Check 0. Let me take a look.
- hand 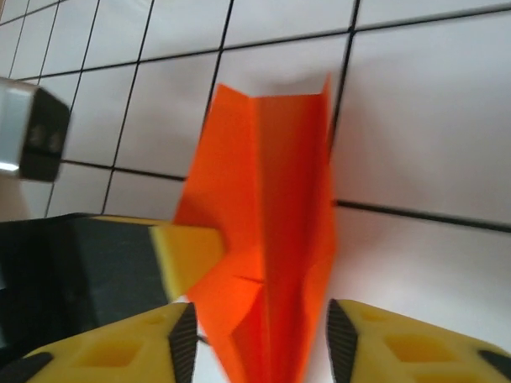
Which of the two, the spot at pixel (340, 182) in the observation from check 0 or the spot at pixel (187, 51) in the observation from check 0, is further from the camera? The spot at pixel (187, 51) in the observation from check 0
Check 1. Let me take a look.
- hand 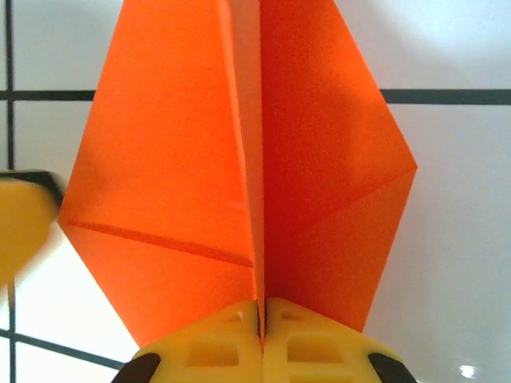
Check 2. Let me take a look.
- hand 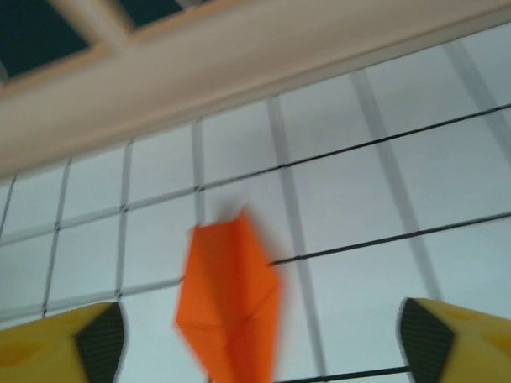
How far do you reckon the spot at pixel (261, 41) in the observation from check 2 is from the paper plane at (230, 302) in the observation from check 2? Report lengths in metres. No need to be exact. 0.28 m
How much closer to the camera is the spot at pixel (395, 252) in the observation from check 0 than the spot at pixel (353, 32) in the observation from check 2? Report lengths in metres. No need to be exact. 0.21 m
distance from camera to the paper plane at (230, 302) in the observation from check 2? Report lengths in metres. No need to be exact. 0.30 m
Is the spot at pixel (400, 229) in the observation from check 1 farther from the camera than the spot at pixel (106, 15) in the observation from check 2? Nope
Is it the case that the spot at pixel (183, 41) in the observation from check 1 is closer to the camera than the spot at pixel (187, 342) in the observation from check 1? Nope
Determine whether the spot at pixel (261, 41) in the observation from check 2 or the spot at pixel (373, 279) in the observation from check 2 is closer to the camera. The spot at pixel (373, 279) in the observation from check 2
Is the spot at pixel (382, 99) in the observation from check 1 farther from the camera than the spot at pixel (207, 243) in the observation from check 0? Nope
